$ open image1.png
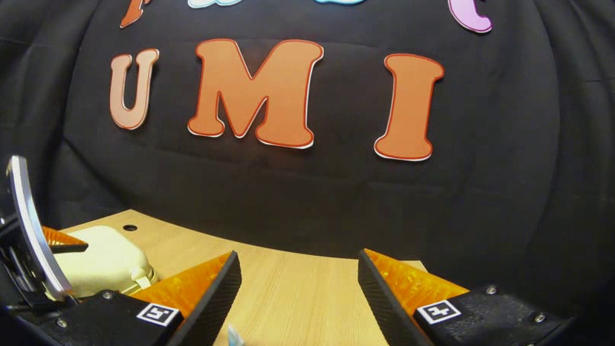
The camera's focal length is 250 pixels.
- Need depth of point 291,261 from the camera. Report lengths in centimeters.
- 66.7 cm or so.
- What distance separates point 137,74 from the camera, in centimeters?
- Looks like 60.2 cm.
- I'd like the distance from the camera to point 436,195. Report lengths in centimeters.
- Depth: 59.1 cm.
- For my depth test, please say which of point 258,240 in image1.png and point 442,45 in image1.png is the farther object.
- Farther: point 258,240 in image1.png
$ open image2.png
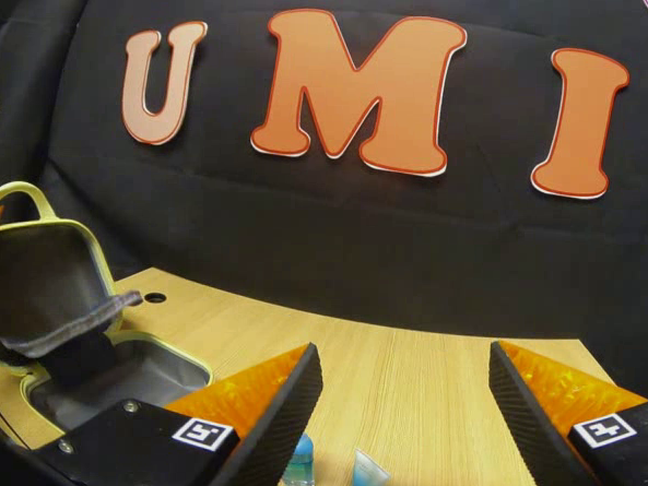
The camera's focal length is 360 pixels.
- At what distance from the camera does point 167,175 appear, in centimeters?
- Roughly 70.7 cm from the viewpoint.
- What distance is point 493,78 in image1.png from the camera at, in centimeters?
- It's 47.5 cm away.
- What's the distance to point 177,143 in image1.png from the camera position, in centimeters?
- Around 63.8 cm.
